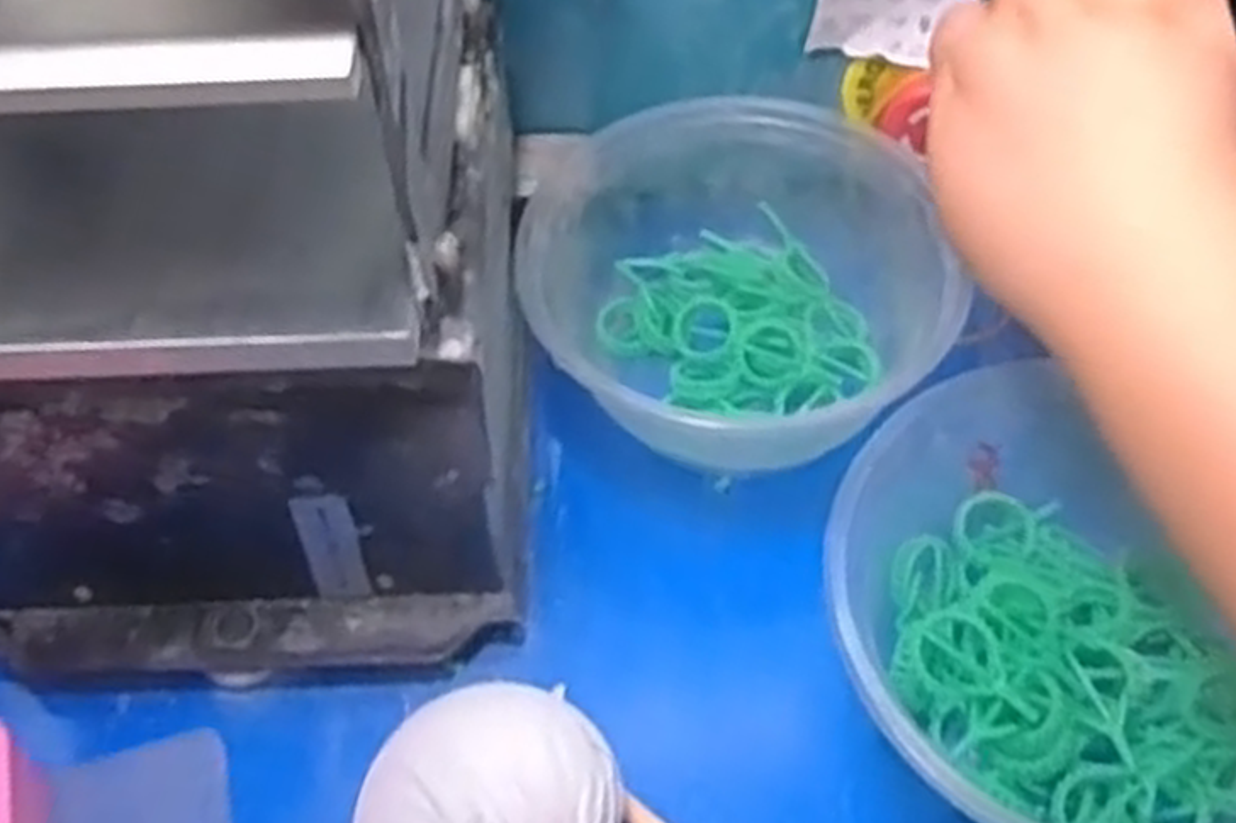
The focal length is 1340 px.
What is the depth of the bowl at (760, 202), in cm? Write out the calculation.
Edges: (515, 285), (974, 285)
Real size ≈ 15.1 cm
Size in the image = 974 - 515 = 459 px
Distance from the camera = focal length · real size / size in the image = 1340 · 15.1 / 459 = 44.1 cm
